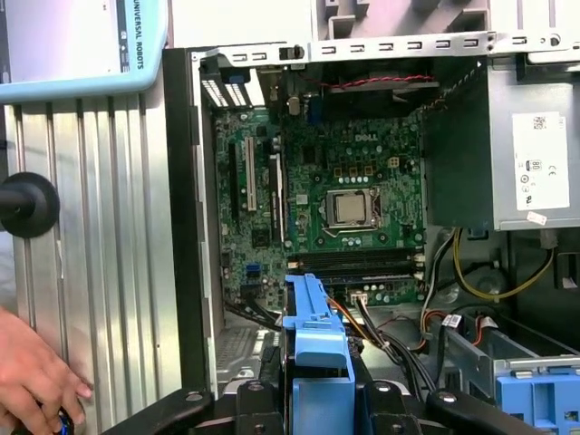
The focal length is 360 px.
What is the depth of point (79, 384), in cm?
45.0
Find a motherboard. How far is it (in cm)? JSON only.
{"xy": [321, 198], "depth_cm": 43.0}
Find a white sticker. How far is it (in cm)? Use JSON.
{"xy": [540, 144], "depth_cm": 28.7}
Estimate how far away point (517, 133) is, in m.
0.288
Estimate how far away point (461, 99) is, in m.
0.333
